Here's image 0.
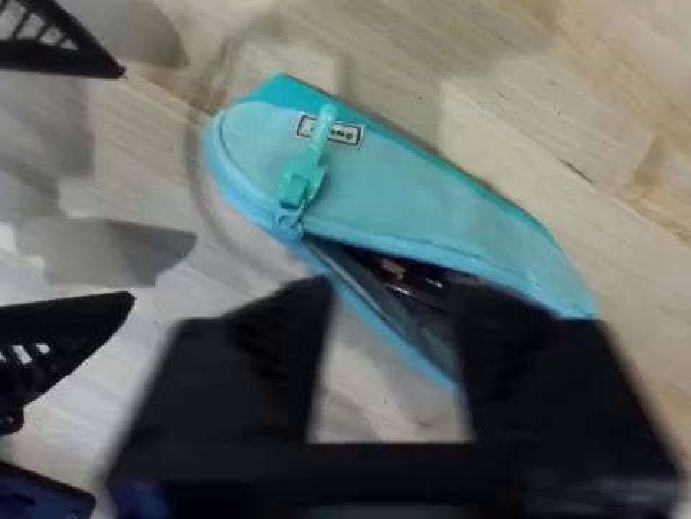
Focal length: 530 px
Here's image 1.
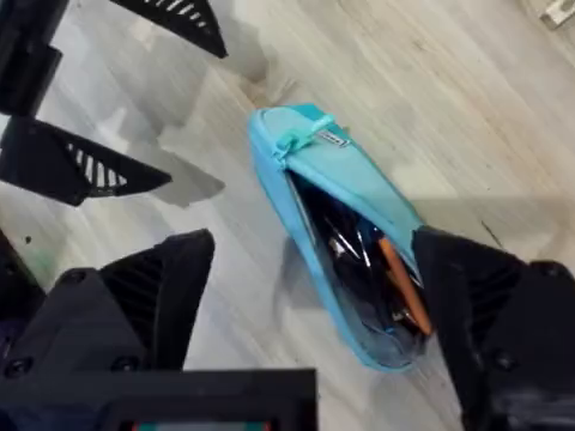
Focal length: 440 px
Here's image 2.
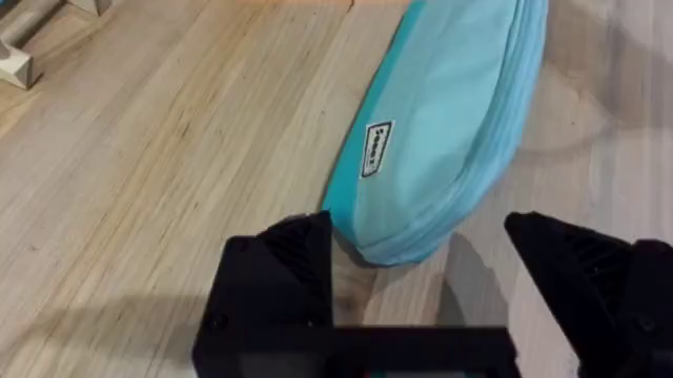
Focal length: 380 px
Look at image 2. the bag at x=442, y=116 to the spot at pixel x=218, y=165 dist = 0.135 metres
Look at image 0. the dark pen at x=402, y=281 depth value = 0.285 metres
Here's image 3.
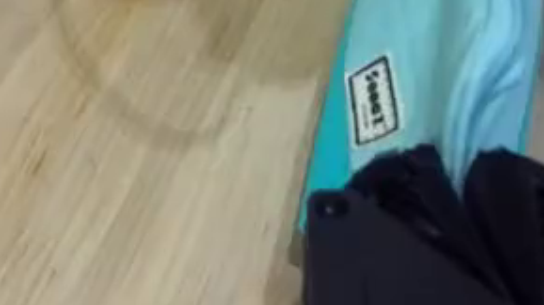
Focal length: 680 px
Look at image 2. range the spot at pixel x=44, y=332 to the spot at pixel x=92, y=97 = 0.134 metres
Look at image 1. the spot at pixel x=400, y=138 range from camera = 0.380 metres
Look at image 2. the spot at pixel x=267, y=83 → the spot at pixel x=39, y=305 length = 0.181 metres
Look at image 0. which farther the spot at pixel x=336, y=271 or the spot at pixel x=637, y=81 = The spot at pixel x=637, y=81
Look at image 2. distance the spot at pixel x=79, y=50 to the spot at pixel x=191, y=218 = 0.132 metres
